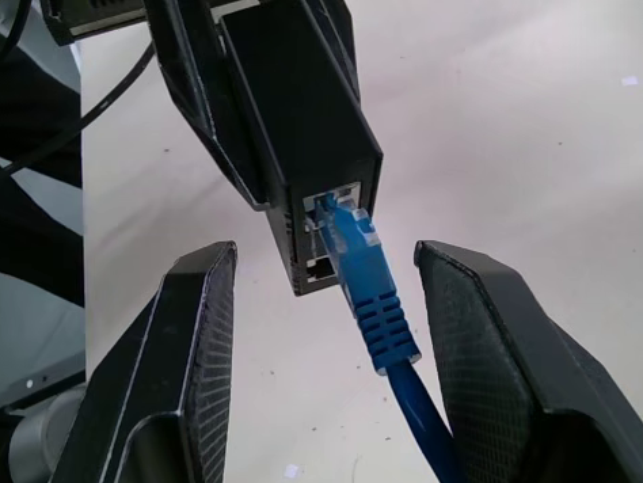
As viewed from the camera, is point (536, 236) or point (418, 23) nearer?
point (536, 236)

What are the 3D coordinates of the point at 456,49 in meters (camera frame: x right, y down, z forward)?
(0.066, -0.094, 0.263)

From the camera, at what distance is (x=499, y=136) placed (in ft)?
0.76

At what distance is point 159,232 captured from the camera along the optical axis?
28.3 cm

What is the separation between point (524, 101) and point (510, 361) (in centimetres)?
19.8

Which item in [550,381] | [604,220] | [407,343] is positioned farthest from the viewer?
[604,220]

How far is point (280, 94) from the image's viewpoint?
0.10 m

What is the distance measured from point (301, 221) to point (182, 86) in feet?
0.13

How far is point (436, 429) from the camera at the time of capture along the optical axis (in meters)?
0.08

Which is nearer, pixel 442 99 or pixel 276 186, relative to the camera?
pixel 276 186

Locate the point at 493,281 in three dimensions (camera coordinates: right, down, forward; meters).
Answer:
(0.023, 0.005, 0.075)

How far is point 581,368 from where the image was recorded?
0.211 feet

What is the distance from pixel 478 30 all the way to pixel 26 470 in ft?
1.44

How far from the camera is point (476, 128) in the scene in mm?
237

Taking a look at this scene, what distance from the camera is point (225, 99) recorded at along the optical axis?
0.11 meters

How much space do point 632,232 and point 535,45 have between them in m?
0.10

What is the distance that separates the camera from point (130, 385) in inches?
2.44

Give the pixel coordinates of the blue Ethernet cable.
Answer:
[372, 295]

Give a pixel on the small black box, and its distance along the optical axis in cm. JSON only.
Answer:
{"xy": [300, 103], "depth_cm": 9.7}
